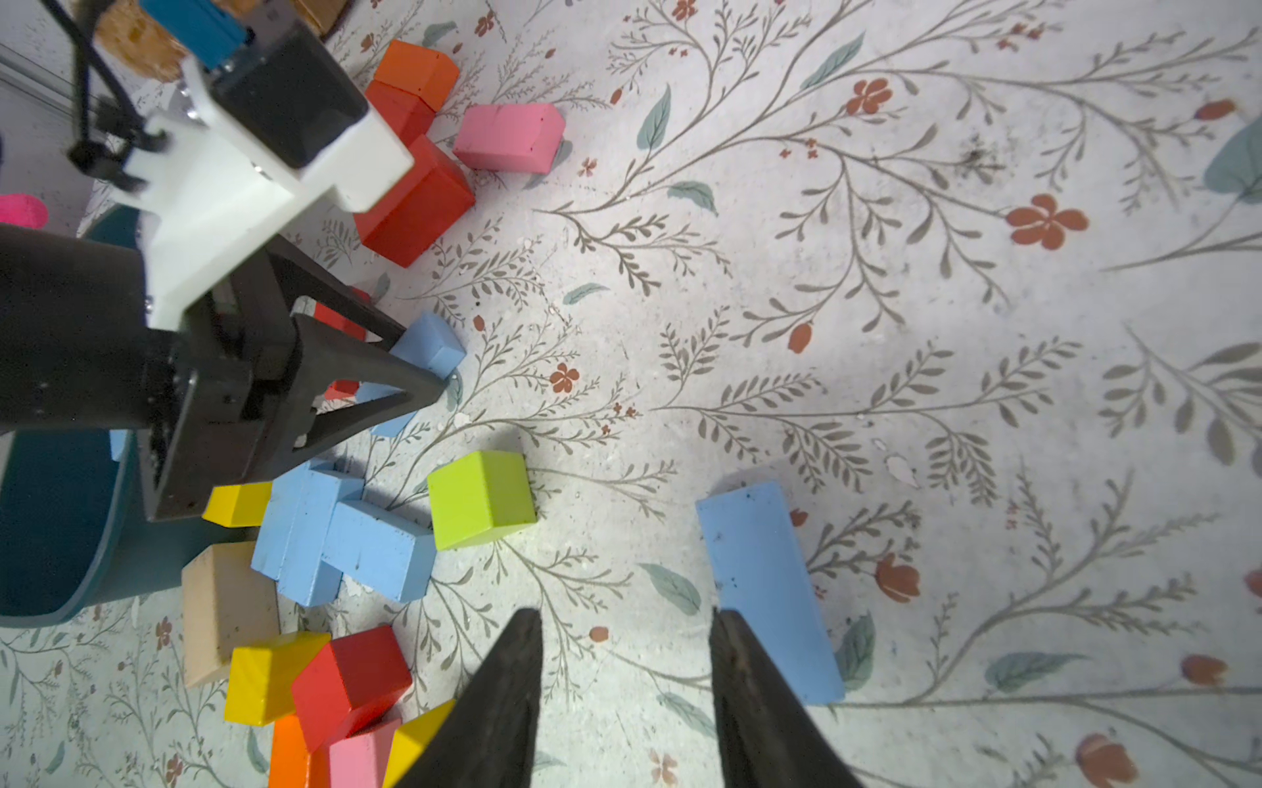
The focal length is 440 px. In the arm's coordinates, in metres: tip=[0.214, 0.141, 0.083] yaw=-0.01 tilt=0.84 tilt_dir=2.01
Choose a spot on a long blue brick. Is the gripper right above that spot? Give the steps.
Long blue brick: at (764, 586)
Spot straight below the gripper: (718, 588)
Error right in the image: about 0.019 m
Error up in the image: about 0.003 m
Image right, in the arm's axes = (cos(yaw), sin(yaw)) = (cos(-0.01), sin(-0.01)) = (1.000, -0.010)
Image up, in the arm's axes = (-sin(yaw), cos(yaw)) = (0.010, 1.000)
Move = error right * image right + error up * image up = 0.019 * (1.000, -0.010) + 0.003 * (0.010, 1.000) = (0.019, 0.003) m
Target = tip + move = (0.214, 0.141) + (0.019, 0.003) = (0.233, 0.144) m
Length of the move = sqrt(0.019^2 + 0.003^2) = 0.019 m
Lined up (within 0.02 m)? 0.019 < 0.02, so yes
